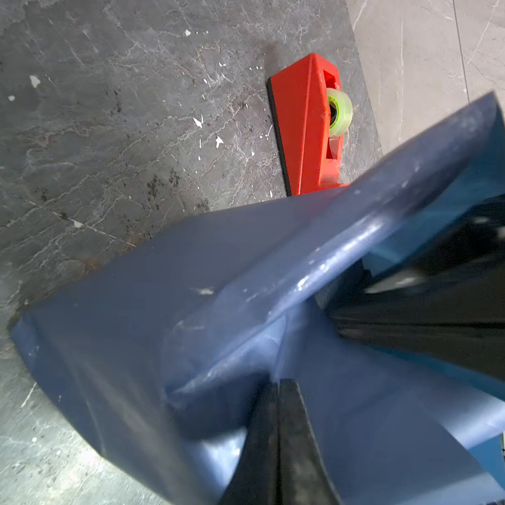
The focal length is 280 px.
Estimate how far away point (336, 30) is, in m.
0.53
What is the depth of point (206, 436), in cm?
7.6
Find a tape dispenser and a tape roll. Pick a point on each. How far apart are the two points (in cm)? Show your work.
Tape dispenser: at (306, 131), depth ≈ 31.4 cm
Tape roll: at (339, 109), depth ≈ 30.7 cm
Offset across the image ≈ 4.0 cm
Depth offset = 31.4 - 30.7 = 0.7 cm
Total distance = sqrt(offset across the image^2 + depth offset^2) = sqrt(4.0^2 + 0.7^2) = 4.1 cm
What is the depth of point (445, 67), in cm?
60.1
